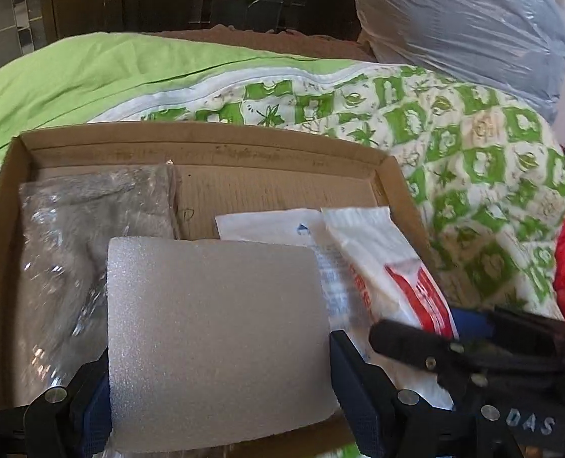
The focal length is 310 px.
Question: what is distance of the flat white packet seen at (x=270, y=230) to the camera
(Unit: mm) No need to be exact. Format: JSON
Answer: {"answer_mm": 206}

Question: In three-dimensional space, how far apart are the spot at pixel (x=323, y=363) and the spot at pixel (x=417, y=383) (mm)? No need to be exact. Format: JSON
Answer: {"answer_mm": 82}

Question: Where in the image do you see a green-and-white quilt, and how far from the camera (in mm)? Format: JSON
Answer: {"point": [487, 172], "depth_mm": 244}

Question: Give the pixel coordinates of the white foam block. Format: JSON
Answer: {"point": [217, 343]}

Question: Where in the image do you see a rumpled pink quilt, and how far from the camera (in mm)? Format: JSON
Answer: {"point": null, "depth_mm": null}

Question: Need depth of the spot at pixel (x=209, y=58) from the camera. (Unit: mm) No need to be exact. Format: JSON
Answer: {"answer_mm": 253}

